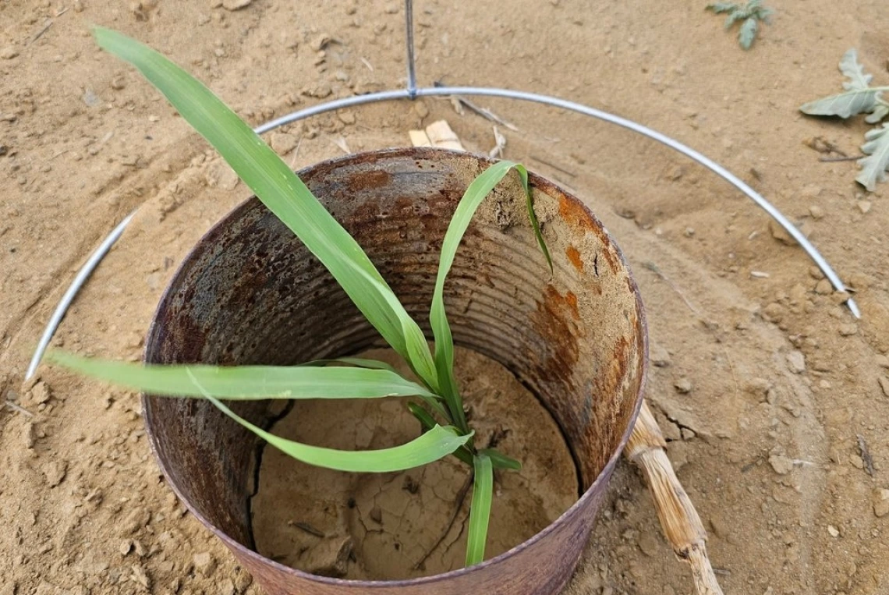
depth reading for the long curved leaf blade seen at (246,380)	24.7 centimeters
the long curved leaf blade seen at (246,380) span	11.3 centimeters
